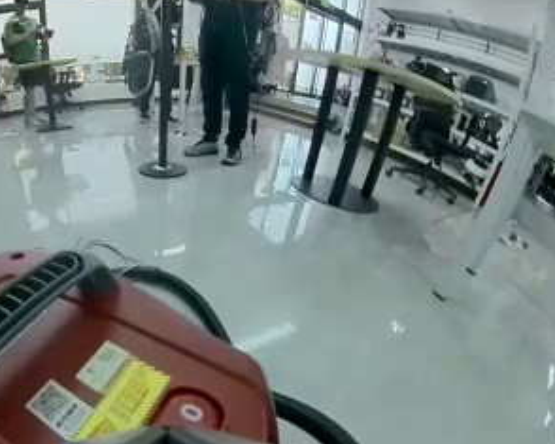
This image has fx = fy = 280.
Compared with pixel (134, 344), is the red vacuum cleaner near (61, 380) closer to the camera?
yes
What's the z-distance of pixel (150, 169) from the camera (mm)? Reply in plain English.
1548 mm from the camera.
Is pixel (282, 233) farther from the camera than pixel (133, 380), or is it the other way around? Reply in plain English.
Pixel (282, 233) lies farther out.
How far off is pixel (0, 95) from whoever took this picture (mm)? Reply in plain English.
It's roughly 2960 mm from the lens.
